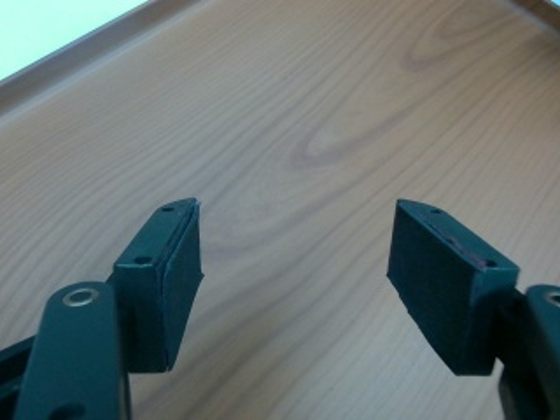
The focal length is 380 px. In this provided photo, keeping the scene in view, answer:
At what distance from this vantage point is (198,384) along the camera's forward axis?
143 millimetres

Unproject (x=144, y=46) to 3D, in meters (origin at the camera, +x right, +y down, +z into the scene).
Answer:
(-0.074, -0.089, 0.202)

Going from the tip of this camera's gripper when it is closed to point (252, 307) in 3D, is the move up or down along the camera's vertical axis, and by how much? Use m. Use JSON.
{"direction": "down", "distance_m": 0.033}

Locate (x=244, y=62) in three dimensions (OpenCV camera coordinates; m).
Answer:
(-0.020, -0.082, 0.209)

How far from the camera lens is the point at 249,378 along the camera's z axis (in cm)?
14.7

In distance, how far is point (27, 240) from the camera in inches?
5.97

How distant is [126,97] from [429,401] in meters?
0.20

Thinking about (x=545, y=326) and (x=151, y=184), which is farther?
(x=151, y=184)

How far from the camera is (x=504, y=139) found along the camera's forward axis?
0.22 meters

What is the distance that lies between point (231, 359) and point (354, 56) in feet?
0.58

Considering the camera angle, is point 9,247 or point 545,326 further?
point 9,247

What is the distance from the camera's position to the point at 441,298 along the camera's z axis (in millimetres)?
82

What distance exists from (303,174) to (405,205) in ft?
0.31

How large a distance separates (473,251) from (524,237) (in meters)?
0.14

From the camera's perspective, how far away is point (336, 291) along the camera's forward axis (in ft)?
0.55

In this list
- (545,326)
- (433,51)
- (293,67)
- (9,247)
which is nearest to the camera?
(545,326)

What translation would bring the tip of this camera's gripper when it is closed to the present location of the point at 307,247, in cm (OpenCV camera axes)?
(0.9, 0.9, 5.9)

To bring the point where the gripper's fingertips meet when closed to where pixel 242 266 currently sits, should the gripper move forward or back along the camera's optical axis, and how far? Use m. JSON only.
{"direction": "forward", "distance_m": 0.050}

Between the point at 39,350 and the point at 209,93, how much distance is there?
165mm

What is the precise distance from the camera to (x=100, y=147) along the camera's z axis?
0.17 meters

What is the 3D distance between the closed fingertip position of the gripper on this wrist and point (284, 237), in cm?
5.9

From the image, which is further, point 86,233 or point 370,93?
point 370,93

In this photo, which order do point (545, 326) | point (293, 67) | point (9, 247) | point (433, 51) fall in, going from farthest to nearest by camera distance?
point (433, 51) > point (293, 67) > point (9, 247) > point (545, 326)

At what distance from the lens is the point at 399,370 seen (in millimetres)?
158

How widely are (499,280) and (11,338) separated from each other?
0.16 metres

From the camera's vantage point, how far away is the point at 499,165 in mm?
210

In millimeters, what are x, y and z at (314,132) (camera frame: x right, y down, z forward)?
(17, -40, 198)
